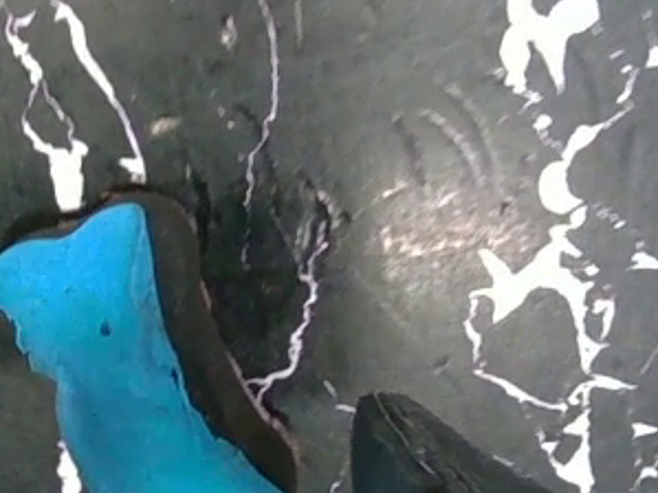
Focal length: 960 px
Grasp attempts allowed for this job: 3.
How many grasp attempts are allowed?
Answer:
3 attempts
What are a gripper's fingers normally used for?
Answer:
They are used to grasp and hold objects.
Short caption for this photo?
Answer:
Blue-faced part over dark, white-veined surface
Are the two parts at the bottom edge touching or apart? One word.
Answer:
Apart
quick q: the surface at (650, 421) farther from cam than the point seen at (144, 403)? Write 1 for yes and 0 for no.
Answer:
1
